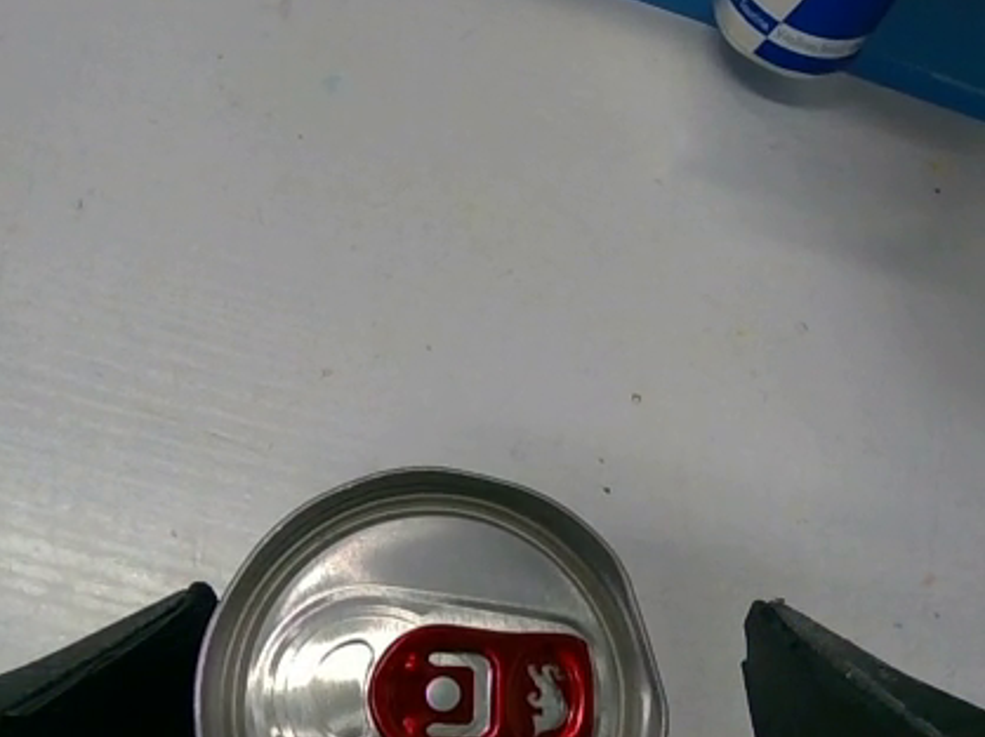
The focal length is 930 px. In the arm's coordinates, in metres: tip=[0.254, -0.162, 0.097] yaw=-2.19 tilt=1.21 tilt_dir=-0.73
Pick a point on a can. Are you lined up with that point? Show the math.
Can: pixel (432, 700)
Where the gripper would land if lowered vertically: (478, 616)
Gap right in the image ≈ -0.014 m
Gap up in the image ≈ -0.018 m
Image right, in the arm's axes = (cos(yaw), sin(yaw)) = (cos(-2.19), sin(-2.19)) = (-0.580, -0.814)
Image up, in the arm's axes = (-sin(yaw), cos(yaw)) = (0.814, -0.580)
Move = gap right * image right + gap up * image up = -0.014 * (-0.580, -0.814) + (-0.018) * (0.814, -0.580) = (-0.007, 0.022) m
New position = tip + move = (0.254, -0.162) + (-0.007, 0.022) = (0.247, -0.140) m
Distance to move = sqrt((-0.007)^2 + 0.022^2) = 0.023 m
Lined up (within 0.02 m)? 0.023 >= 0.02, so no
